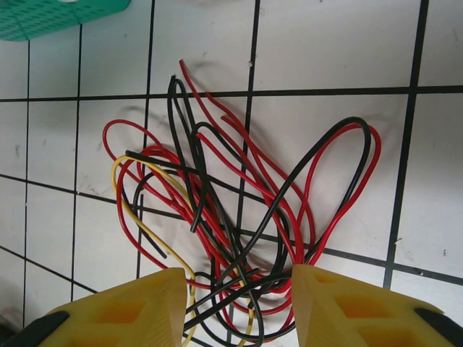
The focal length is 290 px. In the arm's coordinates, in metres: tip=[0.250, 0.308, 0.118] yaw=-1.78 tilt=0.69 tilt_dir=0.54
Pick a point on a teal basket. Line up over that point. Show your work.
Teal basket: at (26, 19)
Going straight down, the gripper lands at: (316, 231)
Offset right in the image ≈ -0.249 m
Offset up in the image ≈ 0.189 m
Image right, in the arm's axes = (cos(yaw), sin(yaw)) = (cos(-1.78), sin(-1.78)) = (-0.208, -0.978)
Image up, in the arm's axes = (-sin(yaw), cos(yaw)) = (0.978, -0.208)
Move = offset right × image right + offset up × image up = -0.249 × (-0.208, -0.978) + 0.189 × (0.978, -0.208) = (0.237, 0.204) m
New position = tip + move = (0.250, 0.308) + (0.237, 0.204) = (0.487, 0.512) m
Distance to move = √(0.237² + 0.204²) = 0.313 m
Lined up before the move (within 0.02 m)? 0.313 ≥ 0.02, so no
